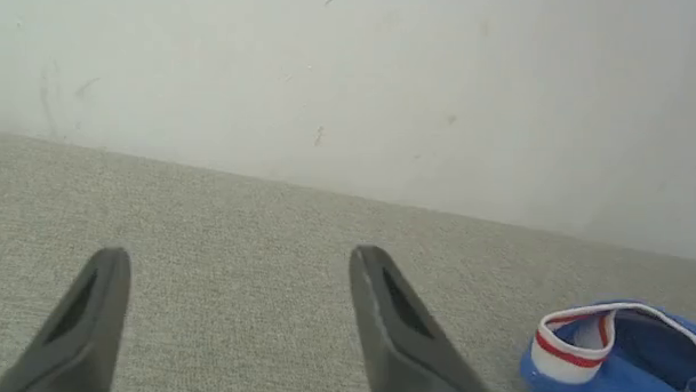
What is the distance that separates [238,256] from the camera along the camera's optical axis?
1.021 feet

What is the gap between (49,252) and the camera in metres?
0.261

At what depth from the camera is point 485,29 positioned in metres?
0.549

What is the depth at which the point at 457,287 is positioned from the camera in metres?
0.360

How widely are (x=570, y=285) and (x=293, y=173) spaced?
0.937 feet

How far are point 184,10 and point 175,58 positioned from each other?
0.044 metres

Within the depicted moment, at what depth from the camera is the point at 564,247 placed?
0.471m

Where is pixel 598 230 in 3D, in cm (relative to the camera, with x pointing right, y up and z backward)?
(28.9, -4.1, -70.0)

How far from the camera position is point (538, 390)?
263 mm

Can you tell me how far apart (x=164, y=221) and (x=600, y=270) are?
329 mm

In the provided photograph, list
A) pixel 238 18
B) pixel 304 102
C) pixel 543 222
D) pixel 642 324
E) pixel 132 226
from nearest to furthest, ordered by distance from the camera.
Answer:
1. pixel 642 324
2. pixel 132 226
3. pixel 238 18
4. pixel 304 102
5. pixel 543 222

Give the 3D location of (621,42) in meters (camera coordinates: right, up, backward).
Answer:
(0.260, 0.147, -0.585)

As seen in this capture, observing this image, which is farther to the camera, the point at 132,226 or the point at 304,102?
the point at 304,102

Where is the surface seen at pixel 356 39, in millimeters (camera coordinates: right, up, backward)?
(6, 144, -528)

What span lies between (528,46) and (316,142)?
0.220 meters

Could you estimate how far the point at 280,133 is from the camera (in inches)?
22.06

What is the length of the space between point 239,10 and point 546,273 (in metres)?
0.330

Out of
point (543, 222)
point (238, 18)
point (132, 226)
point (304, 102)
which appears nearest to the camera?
point (132, 226)

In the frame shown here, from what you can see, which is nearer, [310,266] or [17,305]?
[17,305]

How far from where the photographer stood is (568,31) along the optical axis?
56.8cm

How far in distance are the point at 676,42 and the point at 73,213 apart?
581 mm

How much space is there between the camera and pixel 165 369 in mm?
221

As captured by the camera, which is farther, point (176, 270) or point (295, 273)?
point (295, 273)
